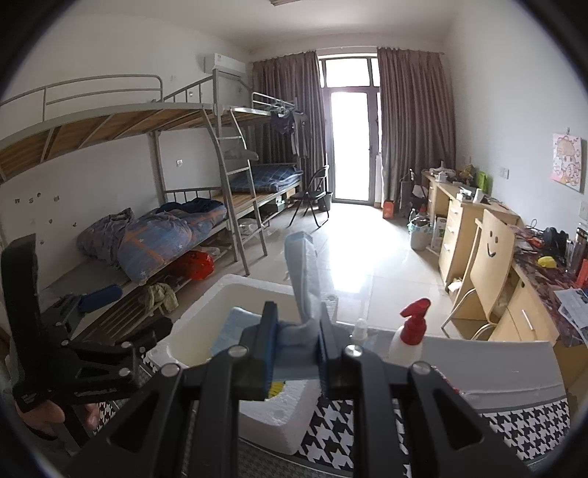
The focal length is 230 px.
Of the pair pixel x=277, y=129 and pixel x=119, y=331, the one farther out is pixel x=277, y=129.
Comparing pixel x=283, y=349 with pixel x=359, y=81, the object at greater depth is pixel x=359, y=81.
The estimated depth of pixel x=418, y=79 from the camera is 2.2 metres.
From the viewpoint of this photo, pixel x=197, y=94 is 2.1 metres away.
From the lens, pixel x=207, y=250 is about 2.0 metres away.
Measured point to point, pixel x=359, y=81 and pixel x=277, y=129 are 1.7 metres apart.
